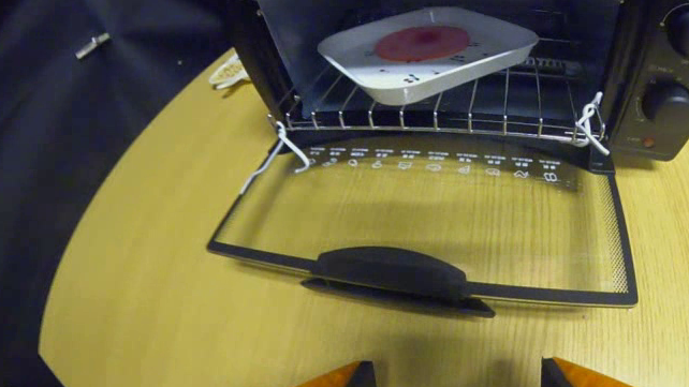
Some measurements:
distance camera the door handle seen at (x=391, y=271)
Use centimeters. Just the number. 17.3
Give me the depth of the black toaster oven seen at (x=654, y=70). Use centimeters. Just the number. 13.3
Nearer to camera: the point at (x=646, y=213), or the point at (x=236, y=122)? point at (x=646, y=213)
